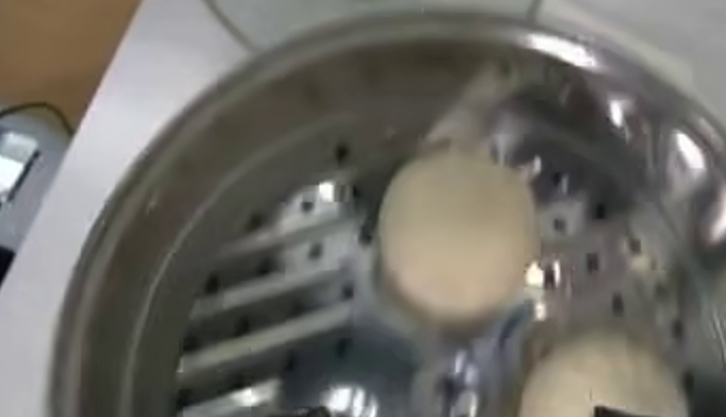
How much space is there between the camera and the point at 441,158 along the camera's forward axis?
322 millimetres

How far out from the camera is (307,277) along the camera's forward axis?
328 mm

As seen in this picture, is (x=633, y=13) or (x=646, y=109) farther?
(x=633, y=13)

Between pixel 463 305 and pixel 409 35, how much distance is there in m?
0.119

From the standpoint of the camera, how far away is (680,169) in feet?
1.006

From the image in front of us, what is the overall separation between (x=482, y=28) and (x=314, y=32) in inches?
2.80

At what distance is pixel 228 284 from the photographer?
1.061ft

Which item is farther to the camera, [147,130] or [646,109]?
[147,130]

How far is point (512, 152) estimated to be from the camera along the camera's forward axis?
1.140ft

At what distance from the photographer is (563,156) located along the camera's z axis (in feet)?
1.126

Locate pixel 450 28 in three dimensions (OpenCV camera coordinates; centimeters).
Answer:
(3.8, -7.6, 30.3)

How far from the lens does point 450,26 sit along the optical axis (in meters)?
0.304

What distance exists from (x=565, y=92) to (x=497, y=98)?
33 mm

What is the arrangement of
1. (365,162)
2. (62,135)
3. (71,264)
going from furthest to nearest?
(62,135) → (71,264) → (365,162)

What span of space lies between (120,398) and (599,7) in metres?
0.472

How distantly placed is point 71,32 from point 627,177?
1.287 metres

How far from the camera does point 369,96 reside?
0.338 metres

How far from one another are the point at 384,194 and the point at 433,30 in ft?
0.267

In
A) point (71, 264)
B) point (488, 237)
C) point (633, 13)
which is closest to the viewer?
point (488, 237)

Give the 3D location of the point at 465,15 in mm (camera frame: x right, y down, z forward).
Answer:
(44, -82, 306)

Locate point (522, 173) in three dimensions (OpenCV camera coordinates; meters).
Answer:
(0.079, -0.017, 0.345)

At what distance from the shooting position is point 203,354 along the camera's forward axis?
0.314m

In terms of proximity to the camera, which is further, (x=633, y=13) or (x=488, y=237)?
(x=633, y=13)
